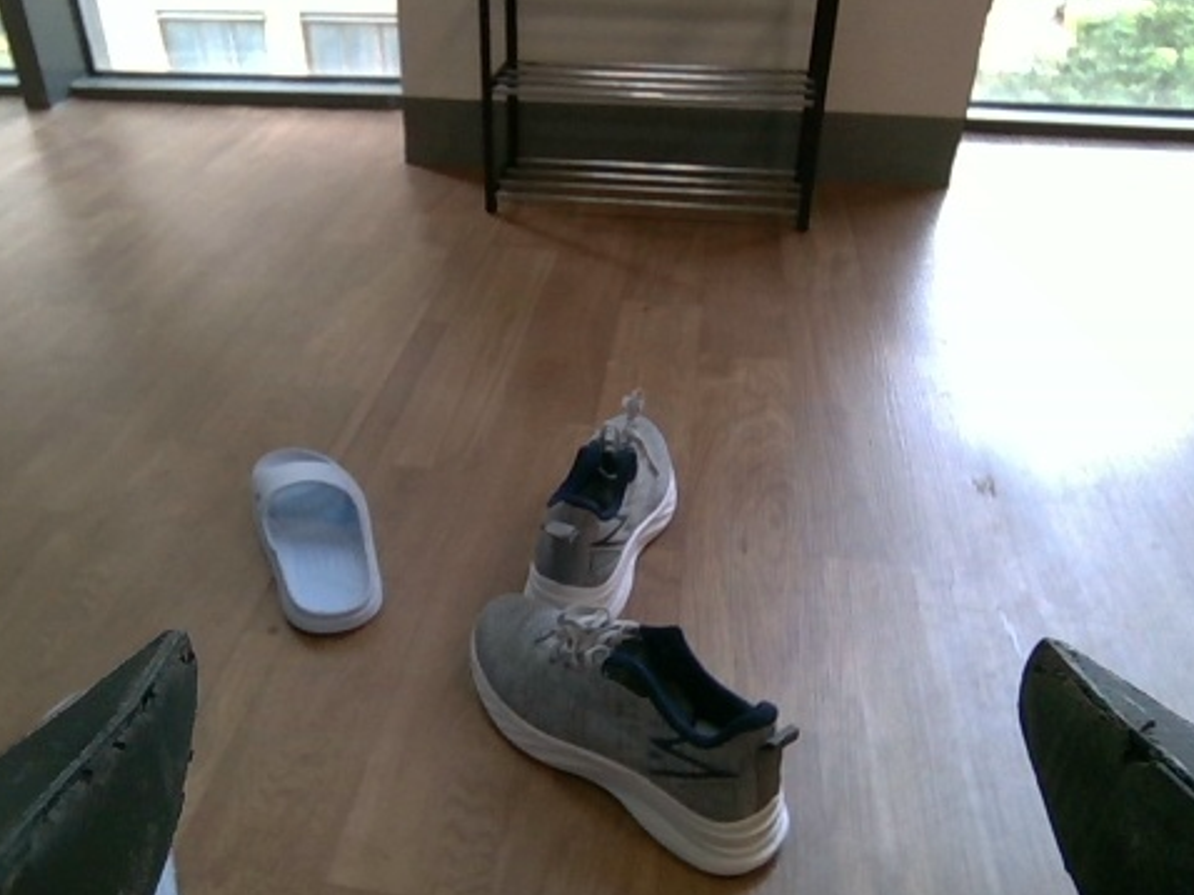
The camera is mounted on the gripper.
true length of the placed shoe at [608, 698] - 247 mm.
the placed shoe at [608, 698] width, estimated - 107 mm.
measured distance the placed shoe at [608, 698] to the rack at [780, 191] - 1190 mm.
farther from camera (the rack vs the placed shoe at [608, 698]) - The rack.
